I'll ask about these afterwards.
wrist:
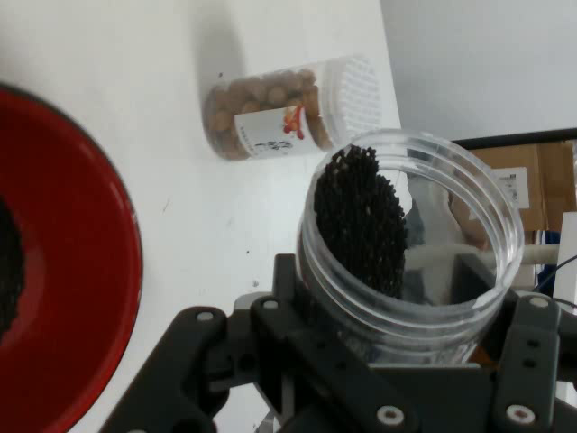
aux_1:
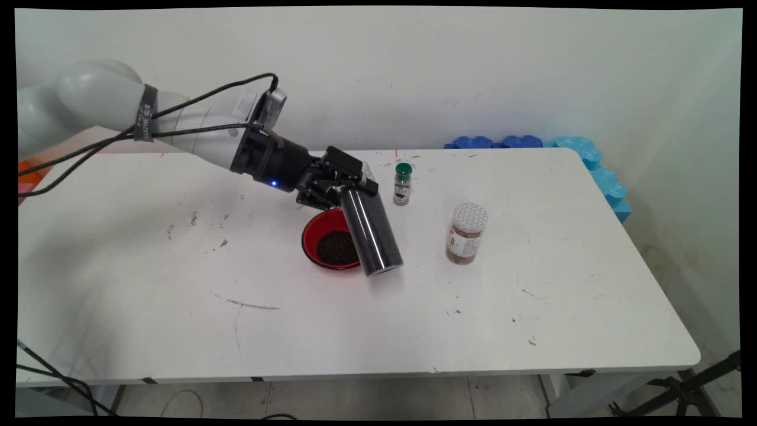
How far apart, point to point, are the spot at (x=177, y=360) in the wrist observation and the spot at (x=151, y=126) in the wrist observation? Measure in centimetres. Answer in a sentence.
That's roughly 27.5 centimeters.

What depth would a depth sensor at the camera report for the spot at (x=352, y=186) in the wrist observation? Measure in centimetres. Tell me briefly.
About 17.6 centimeters.

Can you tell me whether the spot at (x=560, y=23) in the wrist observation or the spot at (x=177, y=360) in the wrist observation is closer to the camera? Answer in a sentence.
The closer one is the spot at (x=177, y=360) in the wrist observation.

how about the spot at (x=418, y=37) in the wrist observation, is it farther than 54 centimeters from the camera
Yep

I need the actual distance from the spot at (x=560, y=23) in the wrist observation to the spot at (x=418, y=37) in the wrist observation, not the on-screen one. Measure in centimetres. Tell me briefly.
Close to 24.9 centimeters.

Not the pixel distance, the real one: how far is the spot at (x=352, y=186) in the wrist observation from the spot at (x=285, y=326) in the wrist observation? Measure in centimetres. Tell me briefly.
About 6.1 centimeters.

